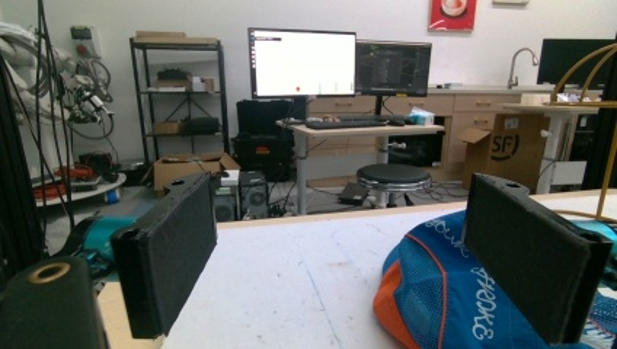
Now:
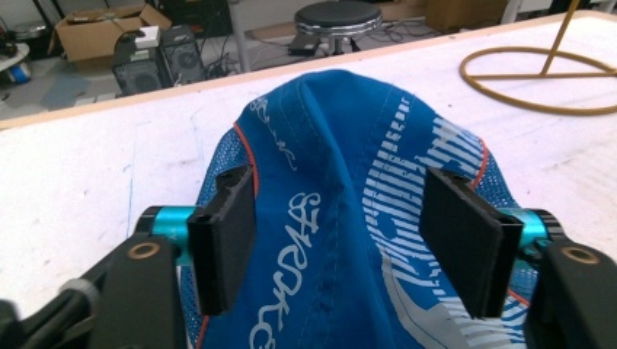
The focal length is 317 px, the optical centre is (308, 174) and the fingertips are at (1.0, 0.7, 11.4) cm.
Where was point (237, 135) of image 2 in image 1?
[413, 240]
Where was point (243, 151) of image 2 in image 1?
[421, 249]
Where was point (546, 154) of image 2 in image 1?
out of view
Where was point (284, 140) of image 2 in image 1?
[460, 244]
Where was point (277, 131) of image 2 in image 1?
[454, 236]
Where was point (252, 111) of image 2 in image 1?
[428, 227]
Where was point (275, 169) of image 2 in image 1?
[450, 258]
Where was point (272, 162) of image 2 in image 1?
[447, 254]
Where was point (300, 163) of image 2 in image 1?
[471, 253]
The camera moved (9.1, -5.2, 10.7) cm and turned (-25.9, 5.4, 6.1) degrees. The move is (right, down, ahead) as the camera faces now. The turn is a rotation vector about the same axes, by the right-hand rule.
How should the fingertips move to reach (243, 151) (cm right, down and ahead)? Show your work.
Match in image 1: (421, 249)
Lens distortion: small
Corrected for the turn = (421, 249) rotated by (25.9, -5.4, -6.1) degrees = (388, 93)
Disparity in x = 388 - 243 = 145 px
Pixels from centre = 388 - 308 = 80 px
Depth = (focal length * move right - pixels from centre * move ahead) / disparity = (317 * 9.1 - 80 * 10.7) / 145 = (2884.7 - 856) / 145 = 2028.7 / 145 = 14.0 cm
Right of the camera = (x - centre x) * depth / focal length = (243 - 308) * 14.0 / 317 = -2.9 cm
Down from the camera = (y - centre y) * depth / focal length = (151 - 174) * 14.0 / 317 = -1.0 cm
Offset = (right, down, depth) - fingertips = (-2.9, -1.0, 14.0) - (1.0, 0.7, 11.4) = (-3.9, -1.7, 2.6) cm
Between the fingers? no
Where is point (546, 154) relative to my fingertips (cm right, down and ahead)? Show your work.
Match in image 1: out of view, so can't triangulate
Depth by eye ~ 23.7 cm
Right of the camera ~ 18.0 cm
Down from the camera ~ -1.5 cm
Offset = (right, down, depth) - fingertips = (18.0, -1.5, 23.7) - (1.0, 0.7, 11.4) = (17.0, -2.2, 12.3) cm
Between the fingers? no
